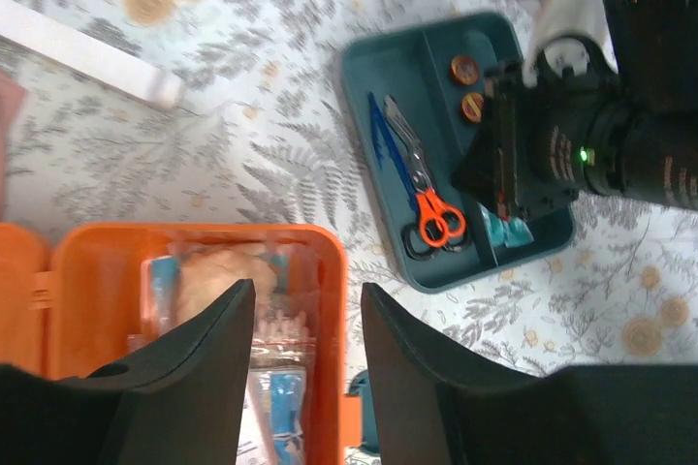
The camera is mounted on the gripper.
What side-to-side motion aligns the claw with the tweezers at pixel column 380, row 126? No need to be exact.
Right: 6 centimetres

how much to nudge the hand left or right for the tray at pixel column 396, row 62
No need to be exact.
Right: 7 centimetres

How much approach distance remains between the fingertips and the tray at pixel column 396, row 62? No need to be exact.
27 centimetres

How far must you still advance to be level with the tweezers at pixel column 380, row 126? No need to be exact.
23 centimetres

